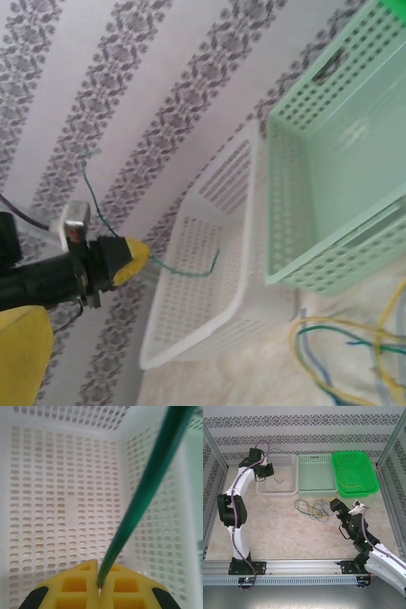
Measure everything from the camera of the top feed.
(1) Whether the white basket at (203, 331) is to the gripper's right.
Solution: no
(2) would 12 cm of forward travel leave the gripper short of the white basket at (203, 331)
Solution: yes
